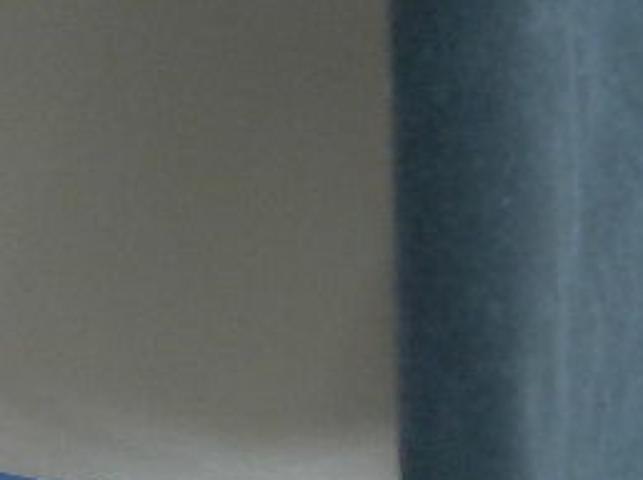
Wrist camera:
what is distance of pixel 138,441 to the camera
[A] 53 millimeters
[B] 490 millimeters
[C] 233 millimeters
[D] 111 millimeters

[C]

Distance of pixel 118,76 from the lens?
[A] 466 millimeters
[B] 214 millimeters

[B]

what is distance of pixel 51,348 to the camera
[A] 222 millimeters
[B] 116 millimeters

[A]

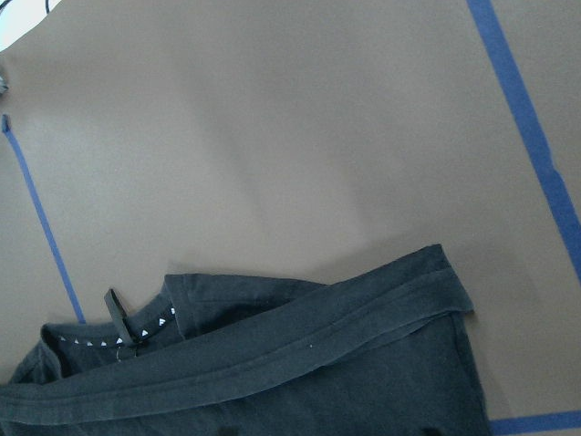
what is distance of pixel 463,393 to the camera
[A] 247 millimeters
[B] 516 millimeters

[A]

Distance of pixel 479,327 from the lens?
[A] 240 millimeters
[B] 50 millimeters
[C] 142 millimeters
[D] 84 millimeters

[A]

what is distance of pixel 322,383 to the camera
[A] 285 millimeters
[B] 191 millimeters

[A]

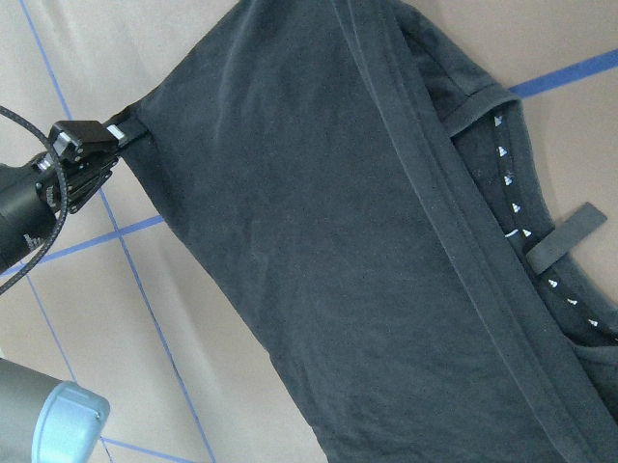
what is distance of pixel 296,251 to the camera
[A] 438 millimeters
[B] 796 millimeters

[A]

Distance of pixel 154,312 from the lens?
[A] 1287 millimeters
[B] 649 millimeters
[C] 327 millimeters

[B]

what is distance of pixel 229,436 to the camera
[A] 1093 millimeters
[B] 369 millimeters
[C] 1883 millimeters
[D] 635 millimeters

[D]

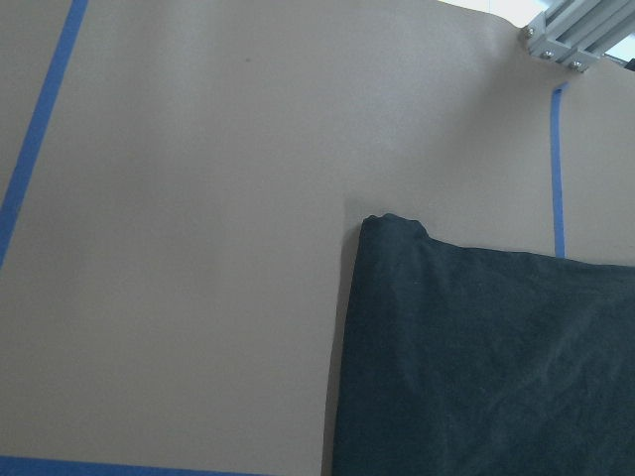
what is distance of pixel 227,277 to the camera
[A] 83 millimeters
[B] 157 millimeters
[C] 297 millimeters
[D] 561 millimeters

[C]

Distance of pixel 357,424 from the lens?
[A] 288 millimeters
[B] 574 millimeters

[A]

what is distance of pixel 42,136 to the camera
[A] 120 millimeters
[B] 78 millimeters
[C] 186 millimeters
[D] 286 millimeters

[D]

